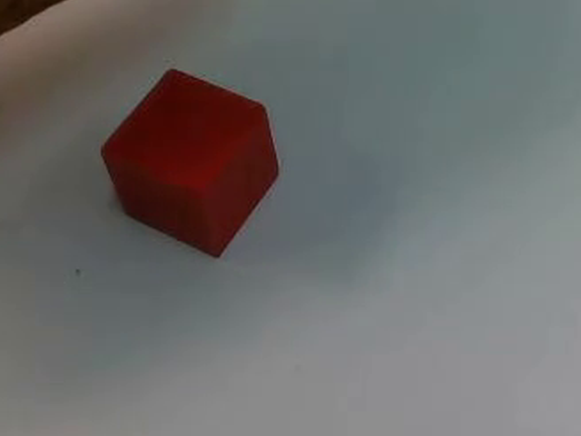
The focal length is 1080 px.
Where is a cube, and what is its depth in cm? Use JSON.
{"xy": [190, 160], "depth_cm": 43.6}
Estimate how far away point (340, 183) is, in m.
0.491
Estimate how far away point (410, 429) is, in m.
0.416
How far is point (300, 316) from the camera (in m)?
0.449
